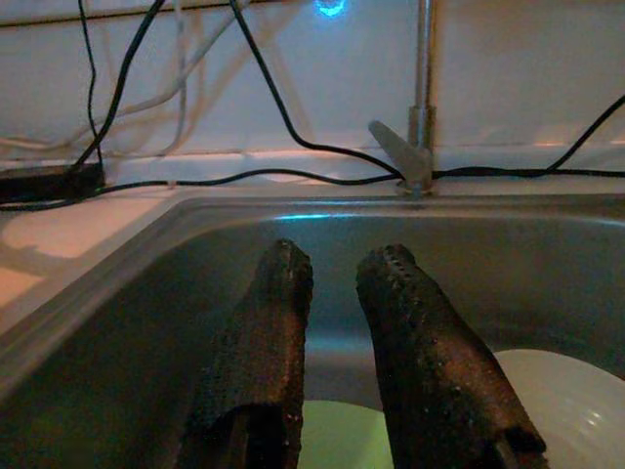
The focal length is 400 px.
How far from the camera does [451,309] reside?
0.073 m

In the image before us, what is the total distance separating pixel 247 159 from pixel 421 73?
0.223m

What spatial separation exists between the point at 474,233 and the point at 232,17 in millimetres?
328

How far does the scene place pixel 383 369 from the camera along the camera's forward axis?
0.078 m

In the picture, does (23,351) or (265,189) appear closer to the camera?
(23,351)

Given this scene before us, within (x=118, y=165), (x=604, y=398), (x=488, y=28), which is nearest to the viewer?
(x=604, y=398)

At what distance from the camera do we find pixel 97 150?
48.9 cm

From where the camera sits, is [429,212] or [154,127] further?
[154,127]

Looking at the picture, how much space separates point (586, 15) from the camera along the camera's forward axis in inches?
14.46

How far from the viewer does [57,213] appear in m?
0.441

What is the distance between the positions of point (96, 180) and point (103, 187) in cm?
1.2

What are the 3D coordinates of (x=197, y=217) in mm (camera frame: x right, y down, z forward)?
(-116, -12, 399)

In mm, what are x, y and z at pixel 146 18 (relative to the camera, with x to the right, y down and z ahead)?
(-152, -196, 359)

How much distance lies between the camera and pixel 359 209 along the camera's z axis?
39.4 centimetres

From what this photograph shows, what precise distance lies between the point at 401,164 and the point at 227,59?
0.228m

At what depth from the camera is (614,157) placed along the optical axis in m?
0.414

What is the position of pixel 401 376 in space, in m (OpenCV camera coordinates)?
(0.016, 0.026, 0.069)

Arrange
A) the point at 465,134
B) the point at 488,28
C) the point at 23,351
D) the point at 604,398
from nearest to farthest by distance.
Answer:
1. the point at 23,351
2. the point at 604,398
3. the point at 488,28
4. the point at 465,134

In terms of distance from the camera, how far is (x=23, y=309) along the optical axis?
0.867 ft

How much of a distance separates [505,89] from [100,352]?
43.9 centimetres

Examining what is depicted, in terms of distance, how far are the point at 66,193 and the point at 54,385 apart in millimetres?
322

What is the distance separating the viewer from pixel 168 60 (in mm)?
437

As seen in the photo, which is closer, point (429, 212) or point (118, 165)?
point (429, 212)
